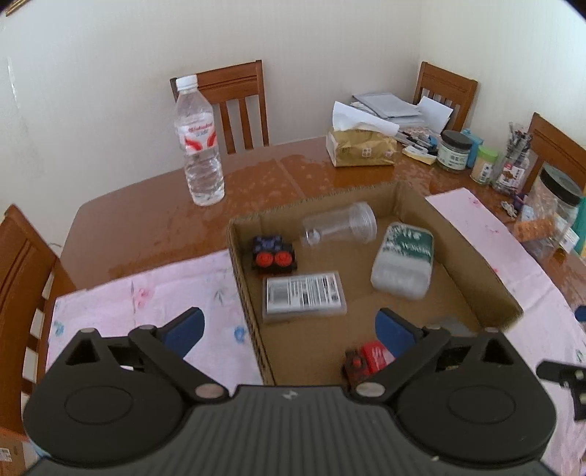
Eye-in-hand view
Which is nearer in depth, pixel (x=243, y=446) or pixel (x=306, y=64)? Format: JSON
Answer:
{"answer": "pixel (x=243, y=446)"}
Depth reading at pixel (x=474, y=209) (inches)? Format: JSON
Answer:
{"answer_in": 16.3}
closer to camera: pixel (x=189, y=62) or pixel (x=152, y=282)? Format: JSON
Answer:
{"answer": "pixel (x=152, y=282)"}
Estimate the distance from the camera to pixel (x=206, y=307). I need it in inches. Format: JSON
Answer:
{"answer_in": 12.2}
Based on this photo, what's the distance between pixel (x=474, y=209) and pixel (x=306, y=64) (inches)? Format: JSON
Answer:
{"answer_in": 40.3}
